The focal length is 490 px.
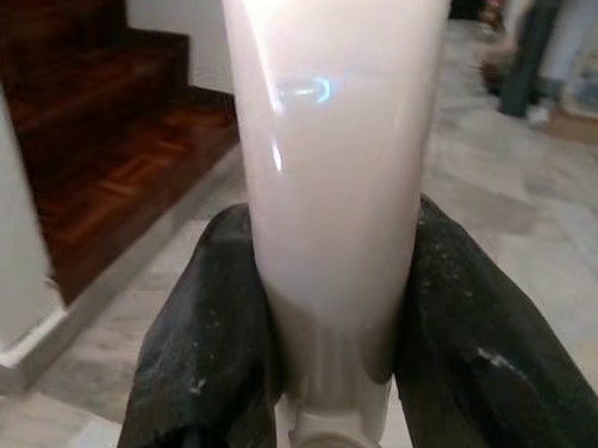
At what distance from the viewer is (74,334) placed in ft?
3.337

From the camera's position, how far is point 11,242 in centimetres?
80.3

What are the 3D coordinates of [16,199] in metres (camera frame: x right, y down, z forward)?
(-0.479, -0.042, 0.795)

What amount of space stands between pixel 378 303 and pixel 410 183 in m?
0.016

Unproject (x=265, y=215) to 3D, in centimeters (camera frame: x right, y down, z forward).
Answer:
(-0.4, -0.1, 6.1)

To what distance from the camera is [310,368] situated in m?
0.068

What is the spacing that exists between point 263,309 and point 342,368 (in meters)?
0.014

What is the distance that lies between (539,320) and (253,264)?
0.127ft

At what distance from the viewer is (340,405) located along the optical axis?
0.071 metres

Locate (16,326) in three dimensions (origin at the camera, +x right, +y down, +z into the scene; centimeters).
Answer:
(-52.1, 18.9, 86.2)

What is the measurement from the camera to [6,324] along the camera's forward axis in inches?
33.04

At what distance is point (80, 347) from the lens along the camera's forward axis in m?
1.015

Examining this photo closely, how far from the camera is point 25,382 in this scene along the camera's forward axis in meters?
0.904

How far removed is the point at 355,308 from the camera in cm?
6.3

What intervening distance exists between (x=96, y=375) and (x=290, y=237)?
3.401 ft

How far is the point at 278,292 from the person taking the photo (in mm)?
64

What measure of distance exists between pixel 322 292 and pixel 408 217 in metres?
0.014

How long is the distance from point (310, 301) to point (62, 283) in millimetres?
1009
